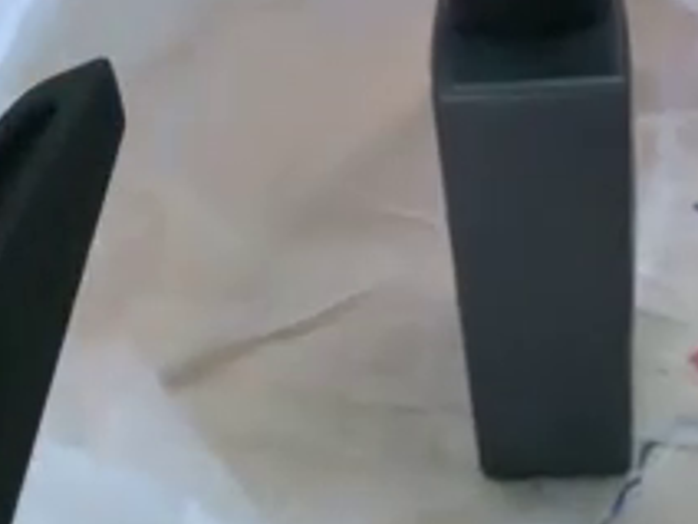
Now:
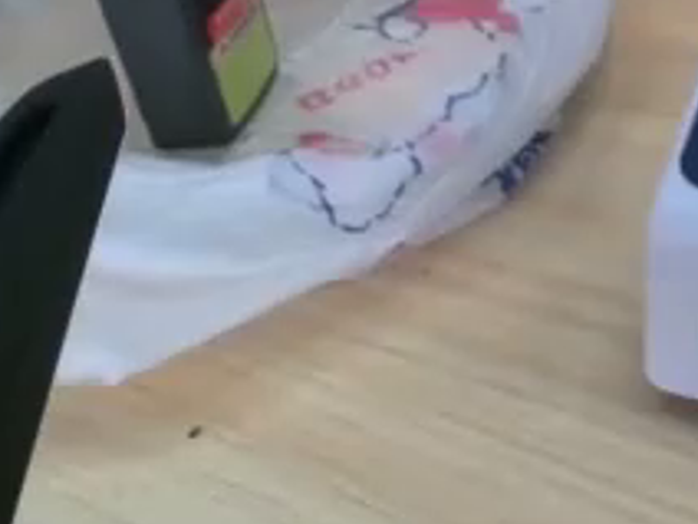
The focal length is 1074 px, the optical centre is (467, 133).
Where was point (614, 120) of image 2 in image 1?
out of view
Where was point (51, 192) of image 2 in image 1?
on the gripper
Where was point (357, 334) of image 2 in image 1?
out of view
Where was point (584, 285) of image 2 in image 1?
out of view
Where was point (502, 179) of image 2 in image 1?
out of view
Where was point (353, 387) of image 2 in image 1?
out of view
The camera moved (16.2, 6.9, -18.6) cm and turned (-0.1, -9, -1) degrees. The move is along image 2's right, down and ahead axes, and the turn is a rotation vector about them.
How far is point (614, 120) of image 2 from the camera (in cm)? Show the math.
Match in image 1: out of view, so can't triangulate
Estimated depth ≈ 38.8 cm
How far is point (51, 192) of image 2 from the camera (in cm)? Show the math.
Match in image 1: it moves with the camera, so can't triangulate
Estimated depth ≈ 10.1 cm
